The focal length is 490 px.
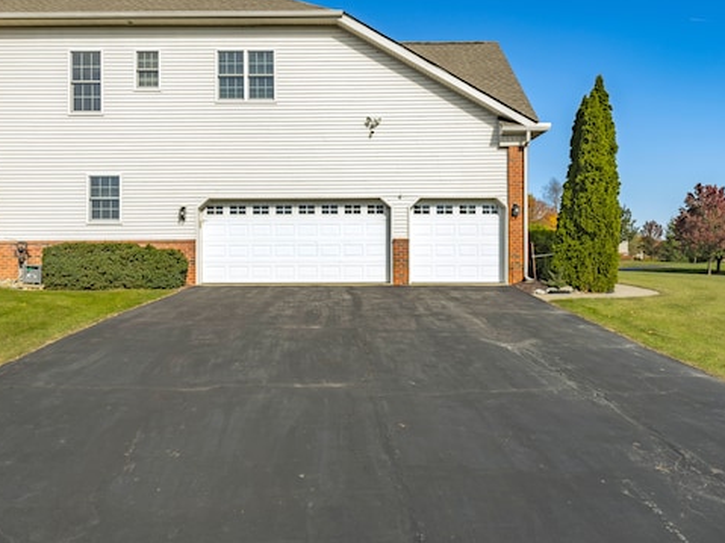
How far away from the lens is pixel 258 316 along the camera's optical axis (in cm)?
987

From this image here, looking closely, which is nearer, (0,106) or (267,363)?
(267,363)

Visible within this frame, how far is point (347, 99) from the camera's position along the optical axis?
1525 cm

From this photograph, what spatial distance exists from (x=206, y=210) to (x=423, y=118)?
729cm

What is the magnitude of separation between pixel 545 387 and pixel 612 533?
2.87 m

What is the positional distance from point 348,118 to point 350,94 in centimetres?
76

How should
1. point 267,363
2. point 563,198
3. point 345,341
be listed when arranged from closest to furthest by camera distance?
1. point 267,363
2. point 345,341
3. point 563,198

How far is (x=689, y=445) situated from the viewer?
4.38m

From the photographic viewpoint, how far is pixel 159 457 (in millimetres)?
3914

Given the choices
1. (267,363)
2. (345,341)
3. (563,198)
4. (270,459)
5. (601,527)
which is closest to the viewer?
(601,527)

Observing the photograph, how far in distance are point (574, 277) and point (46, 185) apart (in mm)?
15594

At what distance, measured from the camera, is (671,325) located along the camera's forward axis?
9.73m

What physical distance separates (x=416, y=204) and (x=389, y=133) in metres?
2.35

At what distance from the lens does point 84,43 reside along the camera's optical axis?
48.2ft

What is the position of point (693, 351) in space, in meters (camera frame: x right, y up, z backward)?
(4.98, -1.20, -7.70)

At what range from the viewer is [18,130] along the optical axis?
14565 mm

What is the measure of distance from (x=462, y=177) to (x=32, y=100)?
43.8 feet

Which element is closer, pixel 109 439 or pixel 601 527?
pixel 601 527

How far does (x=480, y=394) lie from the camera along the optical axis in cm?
560

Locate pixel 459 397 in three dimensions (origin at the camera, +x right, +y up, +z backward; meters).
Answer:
(1.05, -1.37, -5.47)

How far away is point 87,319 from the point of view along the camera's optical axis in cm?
922

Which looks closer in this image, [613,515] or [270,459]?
[613,515]

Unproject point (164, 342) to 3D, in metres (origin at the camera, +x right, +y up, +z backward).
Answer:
(-3.13, -1.12, -7.69)
